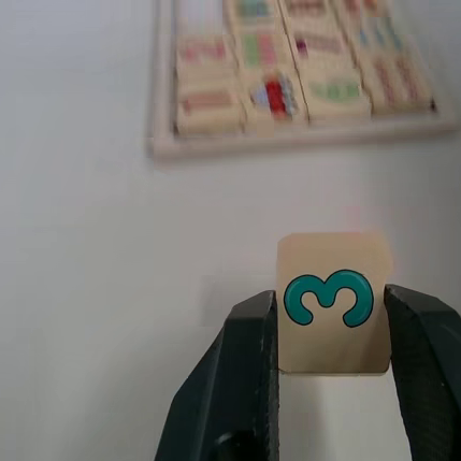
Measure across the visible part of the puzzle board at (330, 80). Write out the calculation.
Real size ≈ 13.8 cm
Endpoints: (153, 80), (438, 80)
Size in pixels = 438 - 153 = 285 px
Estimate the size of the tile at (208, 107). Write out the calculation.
Real size ≈ 2.9 cm
Endpoints: (175, 110), (240, 105)
Size in pixels = sqrt((240 - 175)^2 + (110 - 105)^2) = 65 px
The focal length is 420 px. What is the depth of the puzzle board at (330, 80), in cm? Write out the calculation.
Distance from the camera = focal length * real size / size in pixels = 420 * 13.8 / 285 = 20.3 cm
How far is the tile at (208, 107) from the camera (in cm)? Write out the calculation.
Distance from the camera = focal length * real size / size in pixels = 420 * 2.9 / 65 = 18.7 cm
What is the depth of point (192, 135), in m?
0.177
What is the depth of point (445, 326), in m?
0.074
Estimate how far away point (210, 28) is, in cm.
21.5
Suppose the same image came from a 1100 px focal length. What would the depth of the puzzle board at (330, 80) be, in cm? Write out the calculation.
Distance from the camera = focal length * real size / size in pixels = 1100 * 13.8 / 285 = 53.3 cm
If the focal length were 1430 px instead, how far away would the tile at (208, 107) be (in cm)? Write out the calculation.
Distance from the camera = focal length * real size / size in pixels = 1430 * 2.9 / 65 = 63.8 cm
